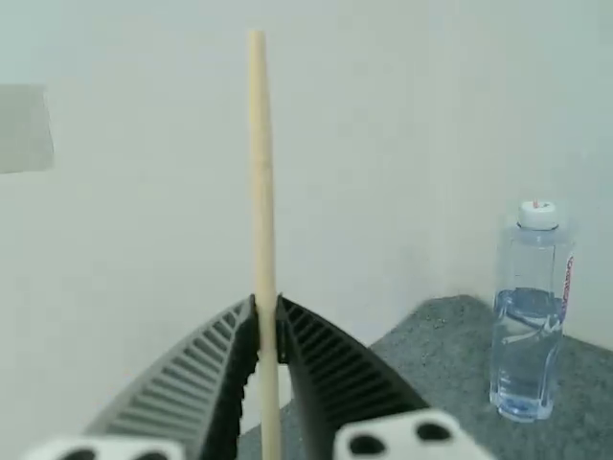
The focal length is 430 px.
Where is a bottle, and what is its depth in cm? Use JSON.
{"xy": [534, 254], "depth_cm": 34.8}
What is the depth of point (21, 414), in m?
0.35
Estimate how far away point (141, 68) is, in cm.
33.0
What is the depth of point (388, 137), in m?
0.54
